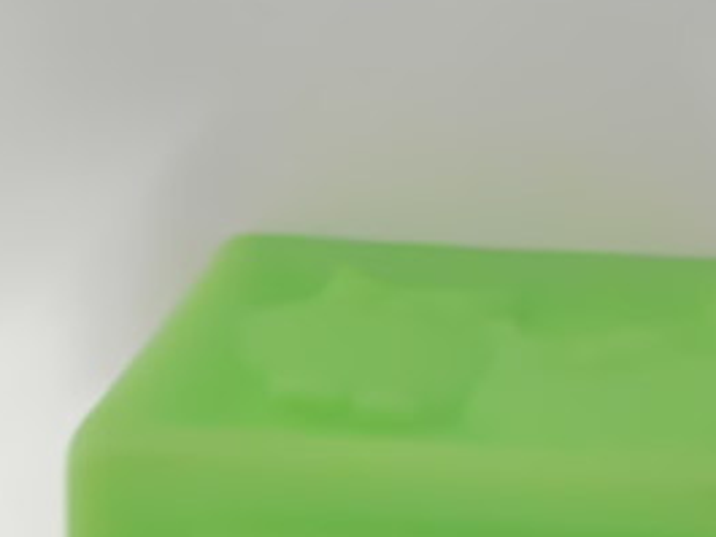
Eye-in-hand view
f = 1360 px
Query: I want to know how far the point at x=406, y=141 is from the camera. Reply in plain English.
Result: Maybe 132 mm.
Query: Does the point at x=274, y=238 appear closer to the camera than the point at x=293, y=379 in this picture?
Result: no
Query: Estimate, in the real 3D scene, the distance from the point at x=185, y=346 to the point at x=293, y=379. Reply in plain English.
Result: Just about 9 mm.
Query: From the point at x=555, y=58, how far is the point at x=406, y=141? Reply in plain English.
Result: The distance is about 16 mm.
Query: Which of the point at x=555, y=58 or the point at x=466, y=352 is the shorter distance from the camera? Reply in plain English.
Result: I'd say the point at x=466, y=352.
